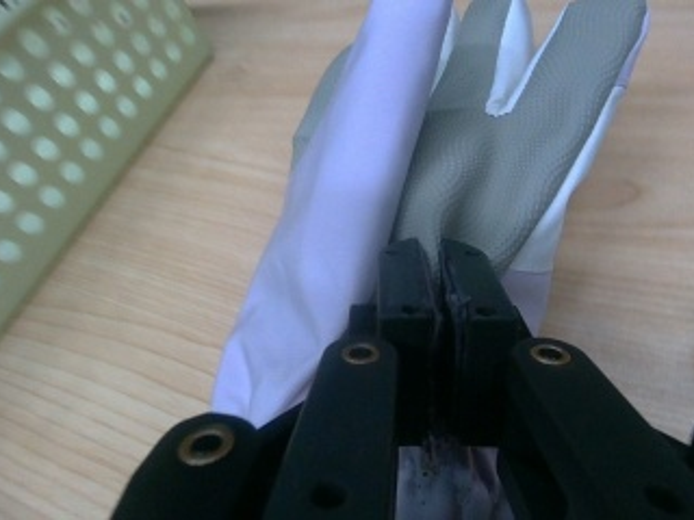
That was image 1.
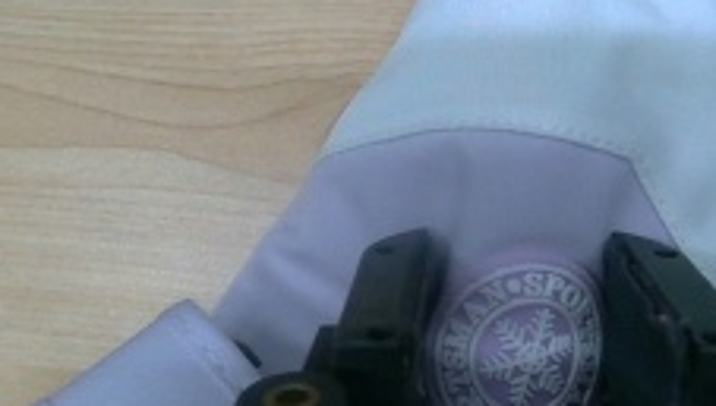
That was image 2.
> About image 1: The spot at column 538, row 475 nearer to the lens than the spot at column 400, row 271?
Yes
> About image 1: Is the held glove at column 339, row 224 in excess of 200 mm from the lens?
No
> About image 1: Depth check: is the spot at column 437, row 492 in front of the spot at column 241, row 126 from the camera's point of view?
Yes
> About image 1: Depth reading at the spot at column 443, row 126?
Its depth is about 105 mm.
